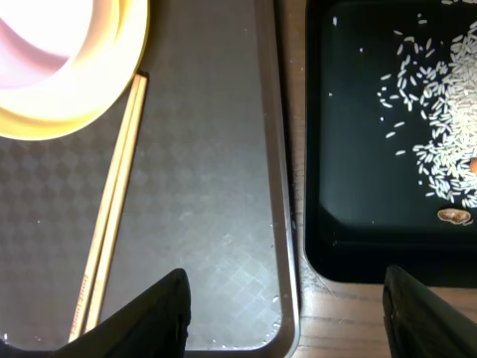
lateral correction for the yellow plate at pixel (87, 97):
Left.
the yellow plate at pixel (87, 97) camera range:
22.7 centimeters.
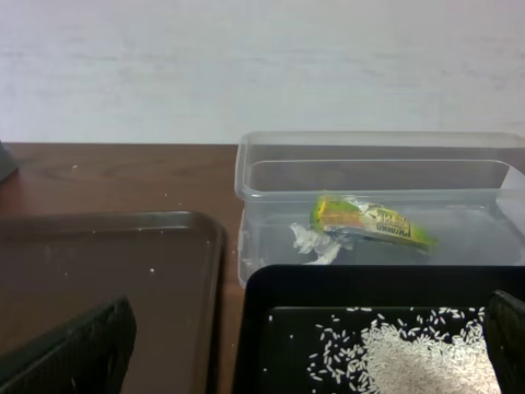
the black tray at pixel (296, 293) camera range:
30.4 centimeters.
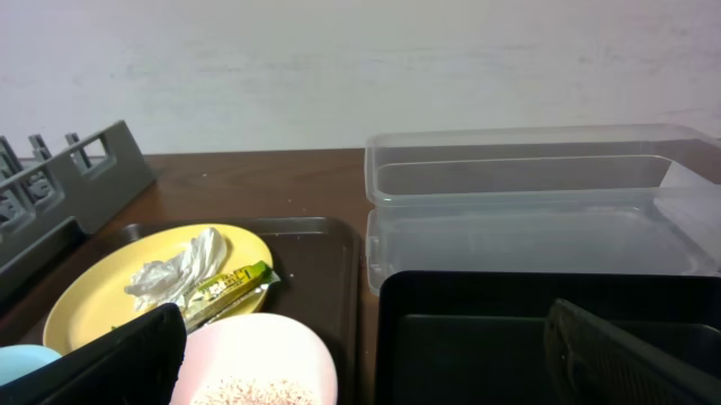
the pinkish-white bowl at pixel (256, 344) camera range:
25.1 centimeters.
